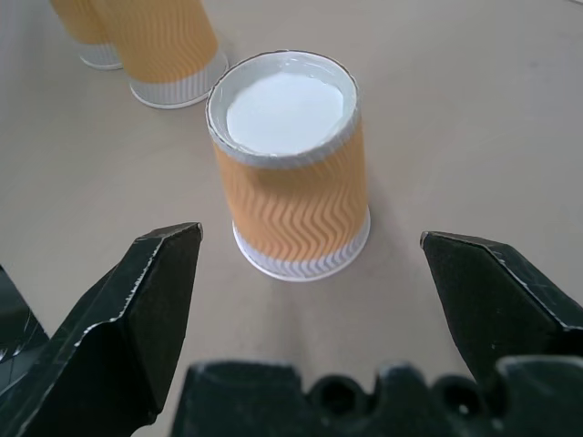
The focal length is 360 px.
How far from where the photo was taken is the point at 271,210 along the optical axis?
141 millimetres

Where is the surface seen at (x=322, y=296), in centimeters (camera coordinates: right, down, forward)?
(1.7, 3.8, 17.4)

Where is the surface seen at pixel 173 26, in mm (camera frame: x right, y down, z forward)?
(-67, -113, 213)

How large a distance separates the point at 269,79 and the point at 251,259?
8.9cm

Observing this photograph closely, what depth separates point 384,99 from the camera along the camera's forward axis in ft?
0.772

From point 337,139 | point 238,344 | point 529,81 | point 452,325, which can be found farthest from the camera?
point 529,81

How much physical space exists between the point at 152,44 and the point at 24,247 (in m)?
0.140

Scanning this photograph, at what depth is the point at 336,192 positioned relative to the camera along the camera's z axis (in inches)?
5.47

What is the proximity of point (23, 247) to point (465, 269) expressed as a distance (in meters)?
0.227

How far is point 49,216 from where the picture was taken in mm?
214

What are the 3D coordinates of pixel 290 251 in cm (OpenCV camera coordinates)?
(0.1, 1.5, 16.2)

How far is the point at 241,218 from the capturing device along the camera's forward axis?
0.159m

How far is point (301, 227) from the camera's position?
148 mm

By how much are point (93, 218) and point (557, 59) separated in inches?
12.37

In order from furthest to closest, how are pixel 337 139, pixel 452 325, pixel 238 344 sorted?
pixel 238 344 → pixel 337 139 → pixel 452 325

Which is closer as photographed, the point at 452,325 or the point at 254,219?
the point at 452,325

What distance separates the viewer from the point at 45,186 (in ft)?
0.744

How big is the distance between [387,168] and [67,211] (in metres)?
0.191

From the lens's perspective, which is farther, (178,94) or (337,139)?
(178,94)

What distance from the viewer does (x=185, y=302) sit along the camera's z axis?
0.086 meters

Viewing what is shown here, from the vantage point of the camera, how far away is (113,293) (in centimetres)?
6.1

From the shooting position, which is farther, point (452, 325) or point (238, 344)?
point (238, 344)

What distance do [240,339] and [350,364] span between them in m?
0.051
